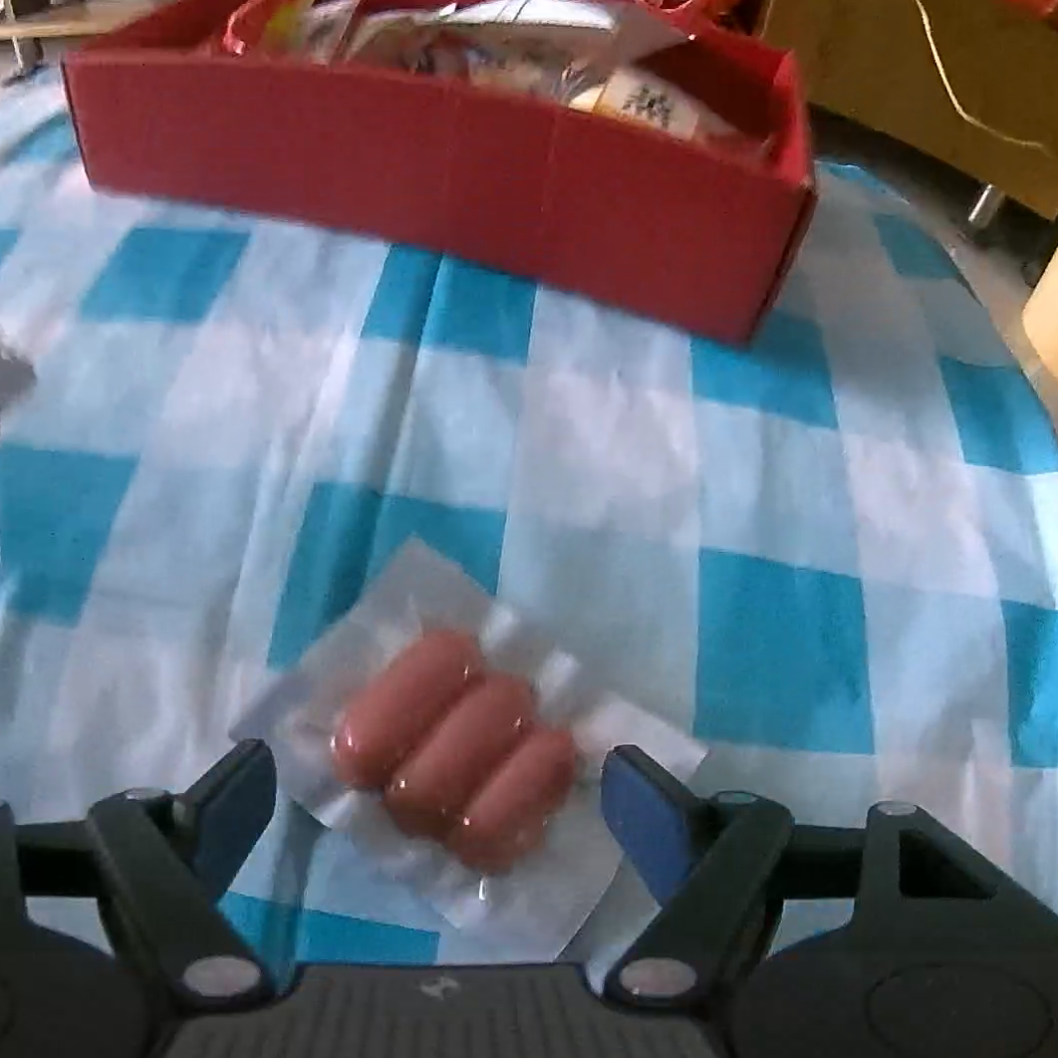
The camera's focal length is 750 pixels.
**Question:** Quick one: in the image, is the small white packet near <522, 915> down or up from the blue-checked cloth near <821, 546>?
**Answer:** down

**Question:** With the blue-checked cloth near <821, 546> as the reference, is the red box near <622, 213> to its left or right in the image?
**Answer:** left

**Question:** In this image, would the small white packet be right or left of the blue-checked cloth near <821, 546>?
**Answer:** left

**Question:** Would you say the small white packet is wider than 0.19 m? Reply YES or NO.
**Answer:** NO

